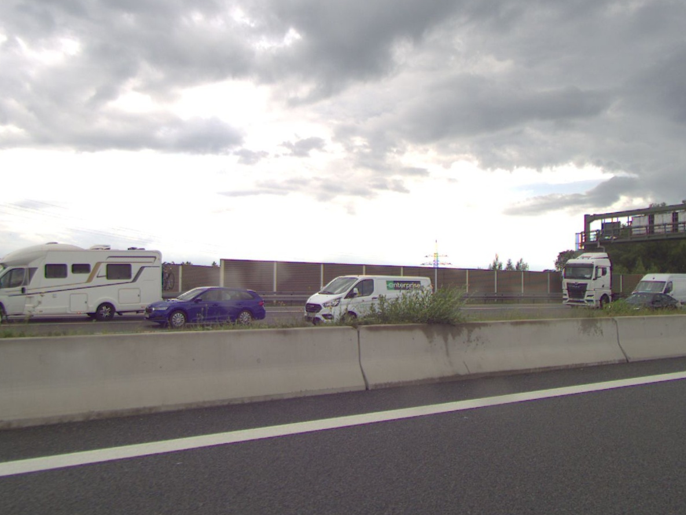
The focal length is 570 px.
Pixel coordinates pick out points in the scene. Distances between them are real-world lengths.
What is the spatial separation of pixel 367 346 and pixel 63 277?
1740 cm

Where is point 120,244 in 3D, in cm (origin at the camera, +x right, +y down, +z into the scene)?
(-969, -53, 2405)

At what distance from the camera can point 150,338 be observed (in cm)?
601

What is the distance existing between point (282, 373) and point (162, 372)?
1475 millimetres

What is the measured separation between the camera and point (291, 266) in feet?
129

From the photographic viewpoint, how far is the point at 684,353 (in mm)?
11666

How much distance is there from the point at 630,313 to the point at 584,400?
5088 mm

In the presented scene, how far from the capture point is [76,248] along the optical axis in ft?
70.3

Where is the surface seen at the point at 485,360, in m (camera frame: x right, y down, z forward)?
(2.16, 1.52, 8.92)

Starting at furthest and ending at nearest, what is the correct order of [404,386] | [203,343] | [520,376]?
[520,376], [404,386], [203,343]

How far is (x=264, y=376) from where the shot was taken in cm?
674

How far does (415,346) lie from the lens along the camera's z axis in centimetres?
826

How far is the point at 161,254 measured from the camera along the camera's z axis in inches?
924

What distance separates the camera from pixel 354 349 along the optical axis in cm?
762

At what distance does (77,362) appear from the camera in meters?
5.58

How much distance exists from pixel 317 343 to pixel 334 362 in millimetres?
340

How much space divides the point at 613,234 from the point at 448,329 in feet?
169

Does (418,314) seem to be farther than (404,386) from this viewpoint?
Yes

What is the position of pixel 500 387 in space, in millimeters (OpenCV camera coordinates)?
(2017, 1621, 7557)

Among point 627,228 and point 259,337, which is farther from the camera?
point 627,228

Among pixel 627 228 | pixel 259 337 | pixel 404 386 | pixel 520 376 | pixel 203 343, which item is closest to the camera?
pixel 203 343

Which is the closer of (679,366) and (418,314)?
(418,314)

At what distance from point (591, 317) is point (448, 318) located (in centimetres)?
374
